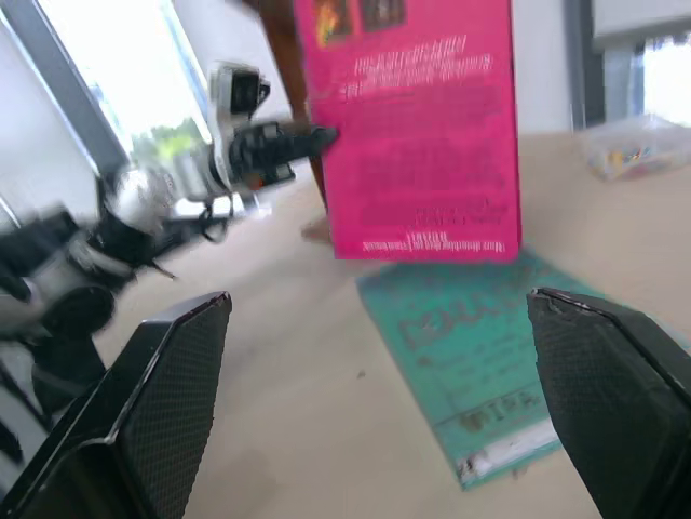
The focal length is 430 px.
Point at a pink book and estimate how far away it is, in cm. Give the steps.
Pixel: (411, 76)
Endpoints: (340, 133), (515, 125)
Apparent size = √((515 - 340)² + (133 - 125)²) = 175 px
Actual size ≈ 15.2 cm
Depth = focal length · actual size / apparent size = 430 · 15.2 / 175 = 37.3 cm
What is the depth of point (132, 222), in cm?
43.1
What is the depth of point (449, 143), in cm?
35.7
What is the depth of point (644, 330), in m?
0.071
